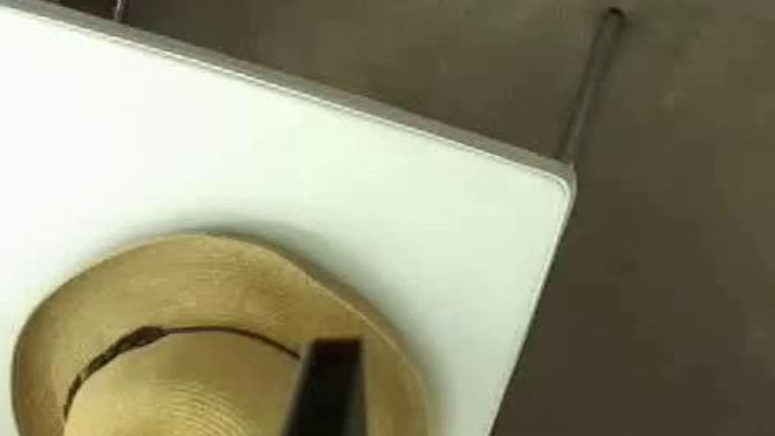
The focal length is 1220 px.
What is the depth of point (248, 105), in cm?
80.2
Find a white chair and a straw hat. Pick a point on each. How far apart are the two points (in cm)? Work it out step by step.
White chair: at (196, 118), depth ≈ 81.0 cm
Straw hat: at (190, 416), depth ≈ 79.4 cm
Gap across the image ≈ 19.6 cm
Depth gap = 81.0 − 79.4 = 1.6 cm
Straight-line distance = √(gap across the image² + depth gap²) = √(19.6² + 1.6²) = 19.7 cm
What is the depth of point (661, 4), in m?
1.212
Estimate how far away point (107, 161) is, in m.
0.830
